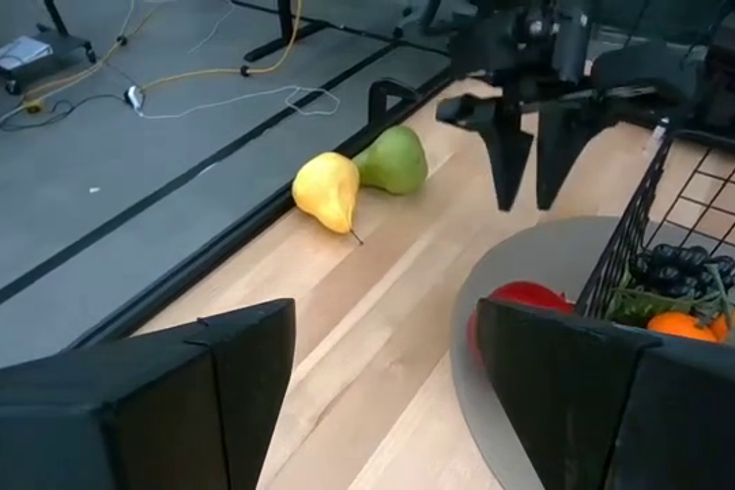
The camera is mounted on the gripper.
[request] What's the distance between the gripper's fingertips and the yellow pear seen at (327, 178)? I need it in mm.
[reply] about 410 mm
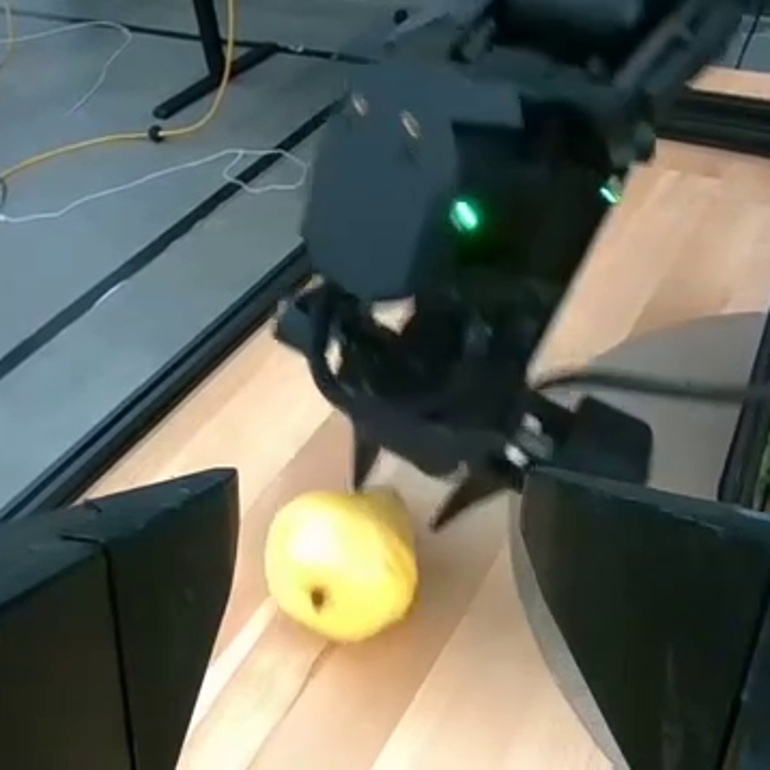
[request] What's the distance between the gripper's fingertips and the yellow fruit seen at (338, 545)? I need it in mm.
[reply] about 256 mm
